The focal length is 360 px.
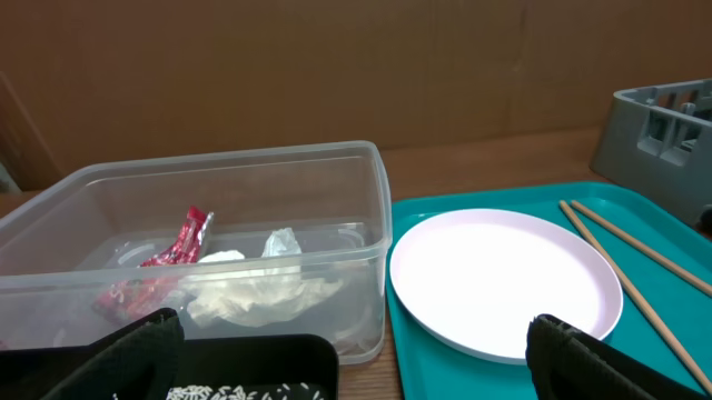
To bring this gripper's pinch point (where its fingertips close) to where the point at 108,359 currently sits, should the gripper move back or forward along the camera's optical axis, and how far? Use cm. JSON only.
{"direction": "back", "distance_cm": 2.8}

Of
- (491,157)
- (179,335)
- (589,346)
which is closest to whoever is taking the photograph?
(589,346)

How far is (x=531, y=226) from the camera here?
1.212ft

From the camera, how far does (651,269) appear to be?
0.33m

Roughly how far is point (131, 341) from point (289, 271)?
0.15 metres

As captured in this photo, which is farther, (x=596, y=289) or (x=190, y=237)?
(x=190, y=237)

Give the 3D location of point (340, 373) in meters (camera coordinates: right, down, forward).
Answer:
(-0.012, 0.129, 0.268)

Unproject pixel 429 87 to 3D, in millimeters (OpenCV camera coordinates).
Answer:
(116, -182, 577)

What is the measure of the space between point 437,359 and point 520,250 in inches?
5.92

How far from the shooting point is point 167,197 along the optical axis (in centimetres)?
39.6

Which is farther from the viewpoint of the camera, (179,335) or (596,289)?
(596,289)

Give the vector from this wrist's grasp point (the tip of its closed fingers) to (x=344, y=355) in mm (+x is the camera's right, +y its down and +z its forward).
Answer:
(-9, 82, 175)

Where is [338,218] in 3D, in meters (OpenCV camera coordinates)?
(-0.021, 0.020, 0.419)

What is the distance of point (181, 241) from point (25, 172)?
19.75 inches

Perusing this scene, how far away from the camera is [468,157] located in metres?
0.57

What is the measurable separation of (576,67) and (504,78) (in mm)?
121

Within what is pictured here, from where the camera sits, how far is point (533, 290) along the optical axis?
0.31 metres

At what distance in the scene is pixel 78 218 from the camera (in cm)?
36.4

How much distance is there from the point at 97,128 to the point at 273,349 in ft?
1.81

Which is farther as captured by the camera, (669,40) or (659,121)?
(669,40)

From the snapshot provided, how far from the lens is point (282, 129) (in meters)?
0.60

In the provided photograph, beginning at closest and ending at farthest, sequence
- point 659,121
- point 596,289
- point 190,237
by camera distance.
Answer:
point 596,289 → point 190,237 → point 659,121

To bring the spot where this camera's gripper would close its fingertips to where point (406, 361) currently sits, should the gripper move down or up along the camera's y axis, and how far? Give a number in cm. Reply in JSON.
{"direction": "down", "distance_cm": 8.3}

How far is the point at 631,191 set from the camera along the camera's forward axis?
41.4cm

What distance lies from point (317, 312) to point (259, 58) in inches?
16.87

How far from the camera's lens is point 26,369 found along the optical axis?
250 mm

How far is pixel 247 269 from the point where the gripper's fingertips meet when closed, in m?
0.15
